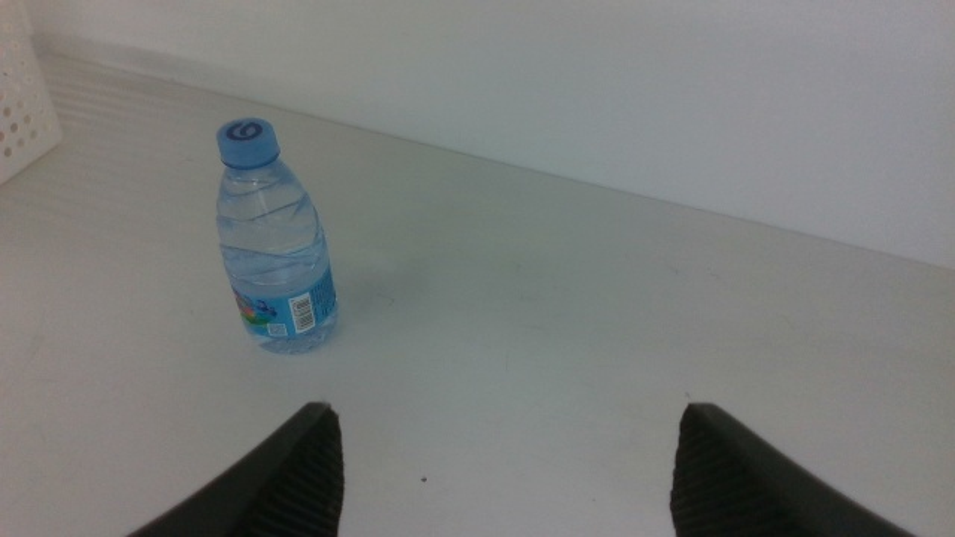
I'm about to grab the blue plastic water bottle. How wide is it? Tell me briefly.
About 6.1 cm.
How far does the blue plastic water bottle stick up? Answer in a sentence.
I'd say 16.8 cm.
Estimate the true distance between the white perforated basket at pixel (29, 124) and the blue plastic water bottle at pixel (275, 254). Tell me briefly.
Roughly 36.7 cm.
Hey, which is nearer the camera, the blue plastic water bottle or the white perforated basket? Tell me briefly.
Closer: the blue plastic water bottle
